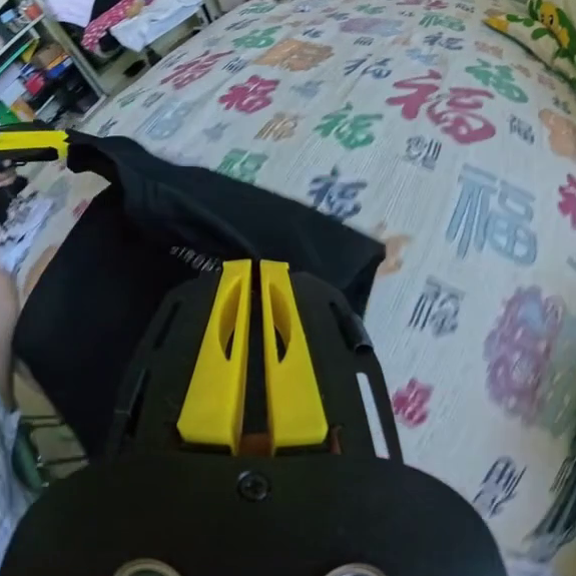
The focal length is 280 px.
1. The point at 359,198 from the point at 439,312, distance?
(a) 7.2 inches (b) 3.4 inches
a
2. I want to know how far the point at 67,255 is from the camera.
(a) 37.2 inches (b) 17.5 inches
b
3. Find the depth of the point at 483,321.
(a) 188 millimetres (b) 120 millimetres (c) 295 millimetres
c
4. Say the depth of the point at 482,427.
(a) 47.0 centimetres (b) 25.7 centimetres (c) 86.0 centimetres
b
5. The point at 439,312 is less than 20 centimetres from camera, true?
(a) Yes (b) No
b
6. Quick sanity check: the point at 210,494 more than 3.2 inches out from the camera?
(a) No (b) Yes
a
